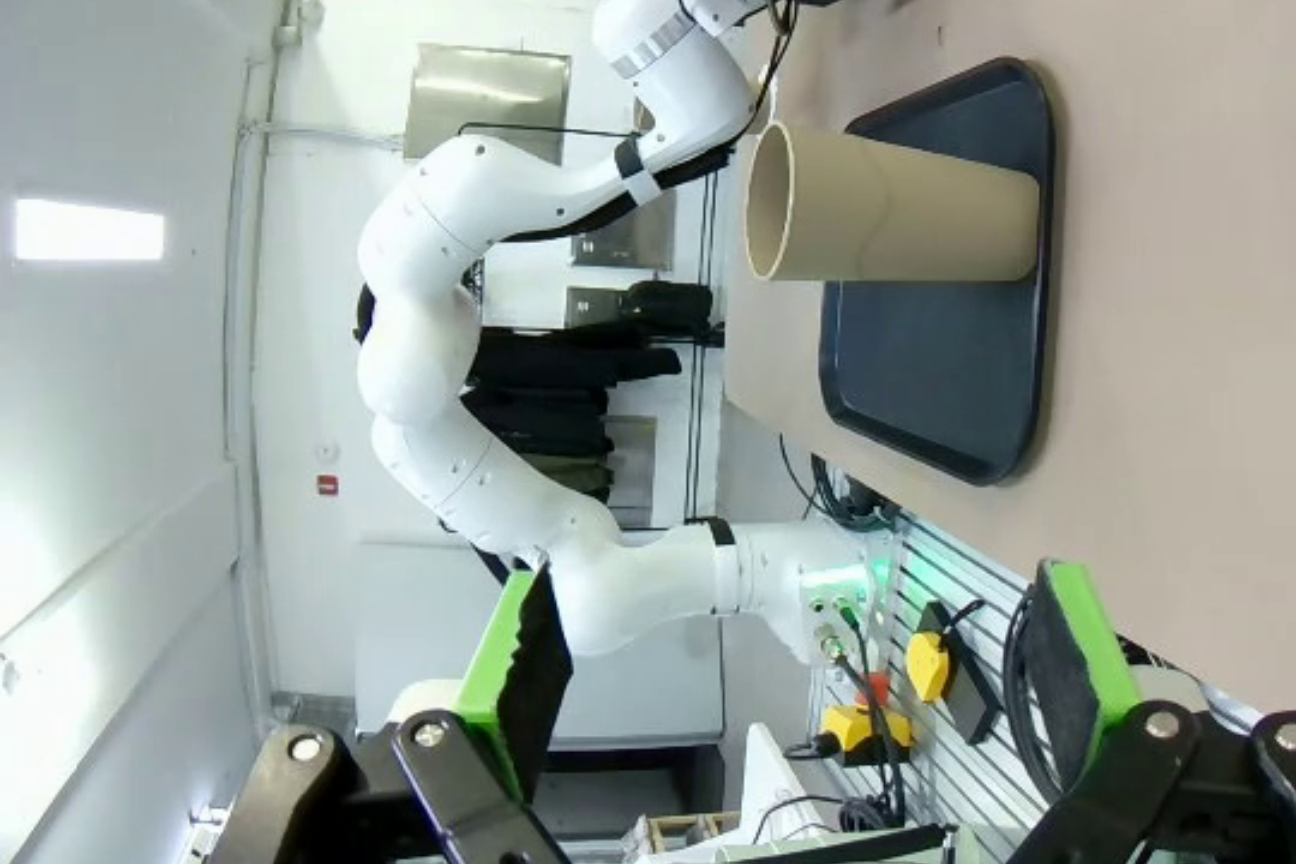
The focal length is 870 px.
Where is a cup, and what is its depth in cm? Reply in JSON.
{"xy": [846, 207], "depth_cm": 43.2}
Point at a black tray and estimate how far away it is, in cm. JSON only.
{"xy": [930, 363], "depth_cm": 61.4}
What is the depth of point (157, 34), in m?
2.518
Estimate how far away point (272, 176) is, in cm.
382.5
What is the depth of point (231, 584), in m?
3.637
